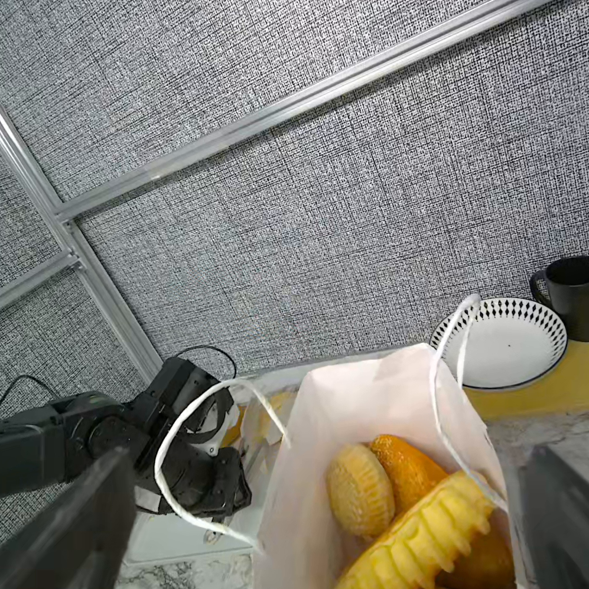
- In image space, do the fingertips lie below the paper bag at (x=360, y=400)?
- yes
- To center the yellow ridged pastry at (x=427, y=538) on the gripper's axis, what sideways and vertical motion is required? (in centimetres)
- right: 7.1 centimetres; down: 20.4 centimetres
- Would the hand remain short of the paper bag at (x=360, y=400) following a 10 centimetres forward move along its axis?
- yes
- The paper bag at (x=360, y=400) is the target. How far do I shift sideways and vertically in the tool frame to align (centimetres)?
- right: 3.2 centimetres; down: 19.6 centimetres
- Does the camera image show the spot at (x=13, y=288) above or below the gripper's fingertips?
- above
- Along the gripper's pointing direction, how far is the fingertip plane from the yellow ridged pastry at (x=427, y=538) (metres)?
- around 0.103 metres
